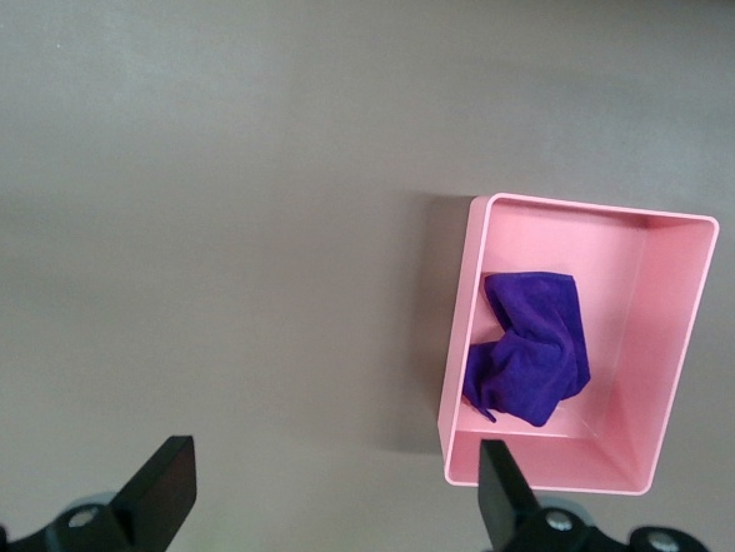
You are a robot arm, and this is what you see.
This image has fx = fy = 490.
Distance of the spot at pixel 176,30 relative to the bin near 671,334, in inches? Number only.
24.8
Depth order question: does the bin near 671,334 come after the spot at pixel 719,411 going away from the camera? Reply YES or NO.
NO
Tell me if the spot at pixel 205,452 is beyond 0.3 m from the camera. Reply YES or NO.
YES
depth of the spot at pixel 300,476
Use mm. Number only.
637
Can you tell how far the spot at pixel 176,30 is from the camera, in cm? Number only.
51.2
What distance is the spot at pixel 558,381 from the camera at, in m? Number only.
0.565
